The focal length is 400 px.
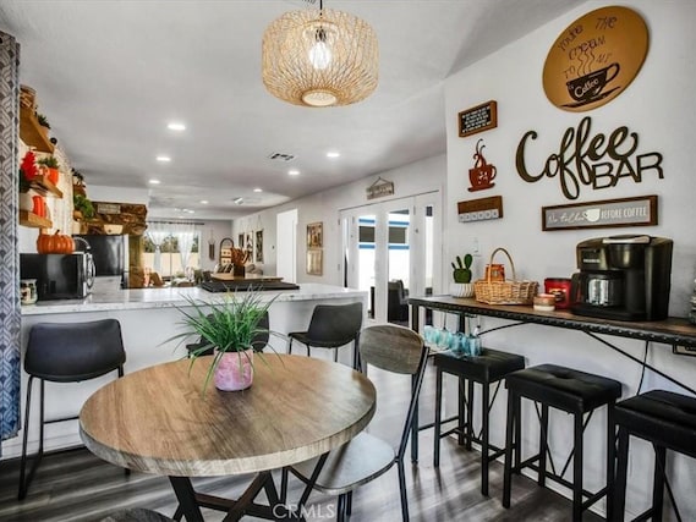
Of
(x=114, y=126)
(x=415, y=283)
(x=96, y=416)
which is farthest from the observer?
(x=415, y=283)

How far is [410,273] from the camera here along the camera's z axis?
559cm

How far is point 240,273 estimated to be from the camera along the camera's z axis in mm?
4100

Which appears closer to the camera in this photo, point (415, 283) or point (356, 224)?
point (415, 283)

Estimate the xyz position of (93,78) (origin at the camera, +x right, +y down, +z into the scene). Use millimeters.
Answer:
(-1867, -1336, 2828)

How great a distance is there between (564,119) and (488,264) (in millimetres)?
923

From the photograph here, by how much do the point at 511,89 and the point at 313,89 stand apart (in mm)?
1481

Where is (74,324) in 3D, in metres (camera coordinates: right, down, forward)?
(-1.52, 0.35, 2.14)

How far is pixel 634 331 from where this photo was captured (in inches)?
61.3

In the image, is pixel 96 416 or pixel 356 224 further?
pixel 356 224

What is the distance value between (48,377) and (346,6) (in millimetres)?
2522

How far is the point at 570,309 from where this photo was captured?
1.99 m

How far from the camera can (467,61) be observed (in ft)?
8.80

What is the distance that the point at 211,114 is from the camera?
3555mm

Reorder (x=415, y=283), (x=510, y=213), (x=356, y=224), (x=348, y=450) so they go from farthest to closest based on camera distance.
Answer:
(x=356, y=224) → (x=415, y=283) → (x=510, y=213) → (x=348, y=450)

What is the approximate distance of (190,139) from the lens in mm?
4292

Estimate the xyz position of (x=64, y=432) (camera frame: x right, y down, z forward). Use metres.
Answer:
(-1.86, 1.12, 2.53)

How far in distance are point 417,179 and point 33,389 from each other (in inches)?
182

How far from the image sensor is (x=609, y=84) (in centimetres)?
203

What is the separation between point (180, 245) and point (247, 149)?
9.60 meters

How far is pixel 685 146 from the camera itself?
1783 millimetres

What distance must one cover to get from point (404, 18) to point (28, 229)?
3.46 metres

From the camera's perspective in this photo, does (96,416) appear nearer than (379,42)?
Yes
